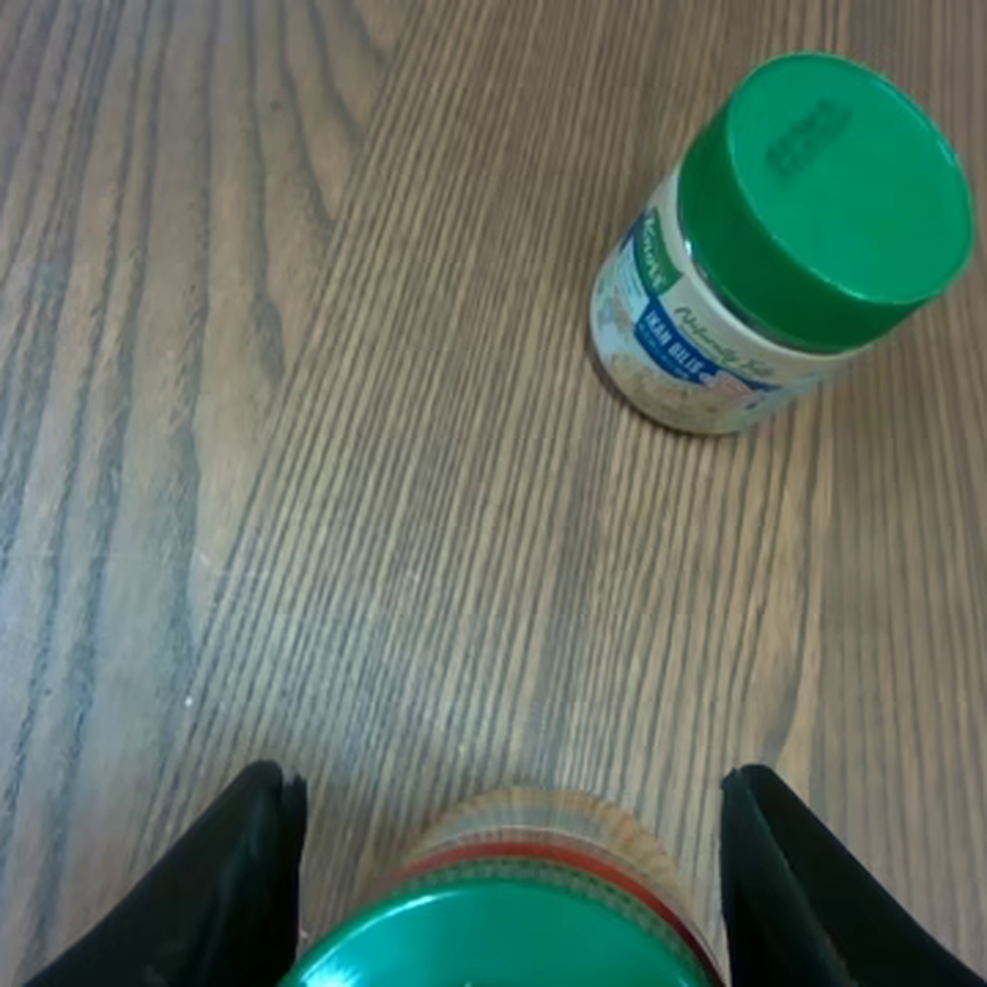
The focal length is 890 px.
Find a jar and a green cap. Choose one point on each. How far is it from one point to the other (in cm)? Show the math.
Jar: at (799, 237), depth ≈ 18.9 cm
Green cap: at (823, 182), depth ≈ 19.6 cm
Difference in the image plane ≈ 1.6 cm
Depth difference = 19.6 - 18.9 = 0.7 cm
Straight-line distance = √(difference in the image plane² + depth difference²) = √(1.6² + 0.7²) = 1.7 cm
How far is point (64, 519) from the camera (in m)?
0.203
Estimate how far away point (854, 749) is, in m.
0.251
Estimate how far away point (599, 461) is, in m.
0.253
